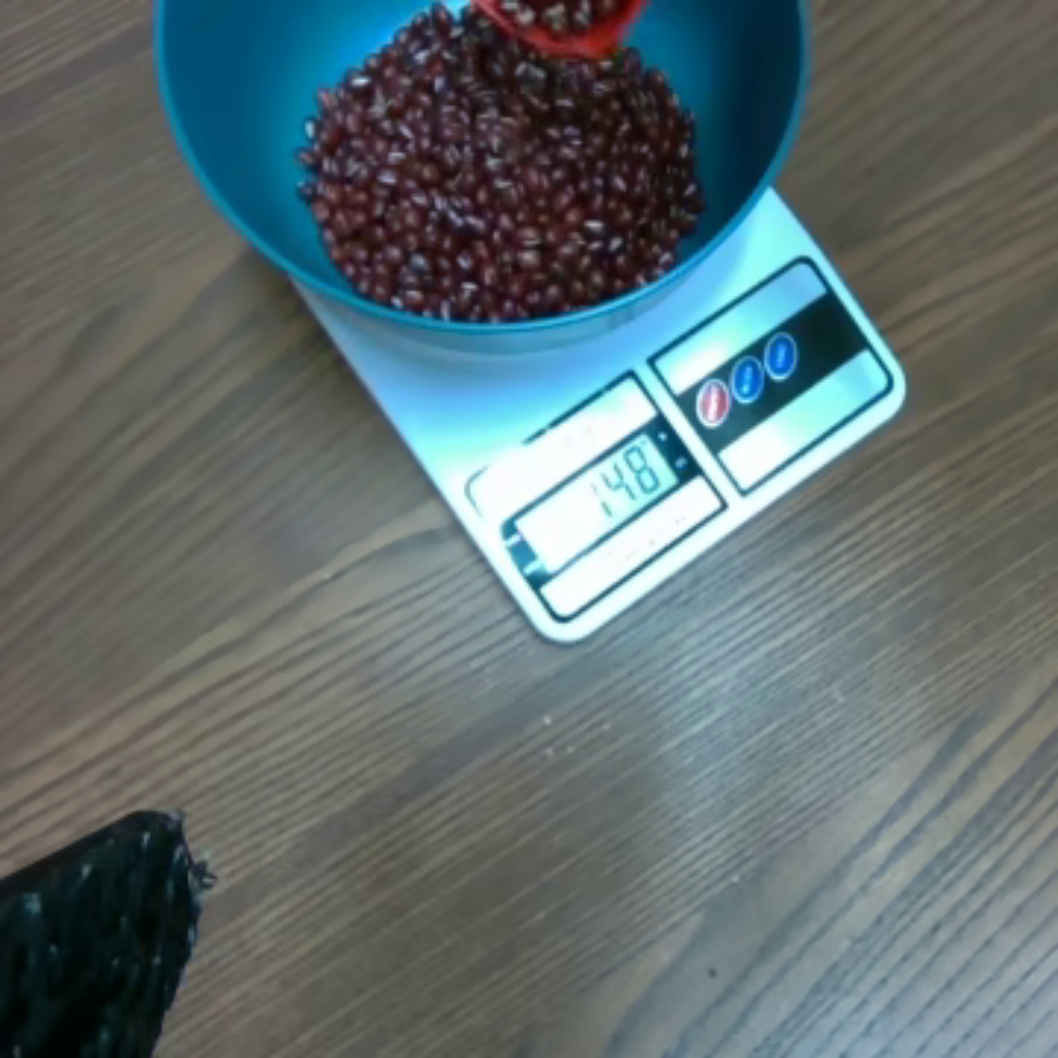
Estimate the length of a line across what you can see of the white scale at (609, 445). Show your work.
Physical size ~ 15.0 cm
Edges: (430, 473), (794, 219)
Size in the image = sqrt((794 - 430)**2 + (473 - 219)**2) = 444 px
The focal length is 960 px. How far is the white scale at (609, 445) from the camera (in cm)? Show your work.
Distance = focal length * physical size / size in the image = 960 * 15.0 / 444 = 32.4 cm
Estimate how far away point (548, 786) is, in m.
0.312
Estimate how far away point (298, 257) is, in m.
0.271
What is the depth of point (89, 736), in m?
0.304
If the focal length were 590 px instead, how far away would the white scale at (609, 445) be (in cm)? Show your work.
Distance = focal length * physical size / size in the image = 590 * 15.0 / 444 = 19.9 cm
